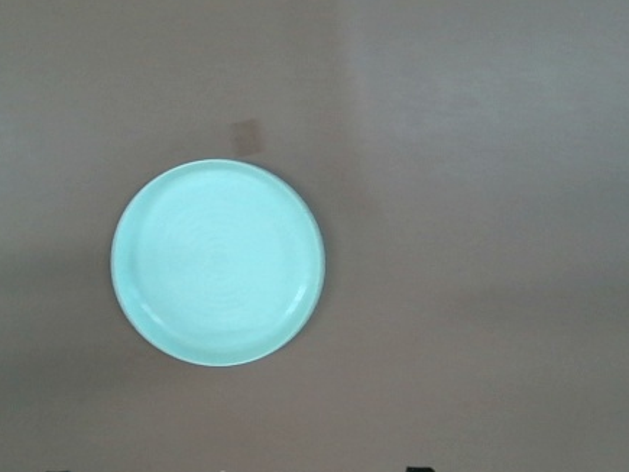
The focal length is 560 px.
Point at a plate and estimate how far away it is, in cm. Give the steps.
Position in the image: (217, 243)
Edge pixels: (112, 262), (324, 262)
Apparent span = 324 - 112 = 212 px
Actual span ≈ 19.1 cm
Distance from the camera = focal length * actual span / apparent span = 560 * 19.1 / 212 = 50.5 cm
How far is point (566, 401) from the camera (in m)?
0.55
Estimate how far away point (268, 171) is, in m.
0.50
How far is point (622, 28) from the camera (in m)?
0.49
